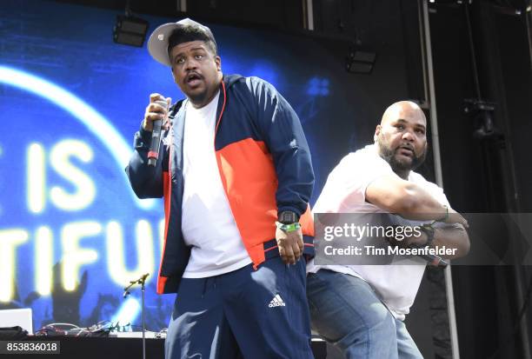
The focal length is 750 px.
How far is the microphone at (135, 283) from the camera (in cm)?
497.9
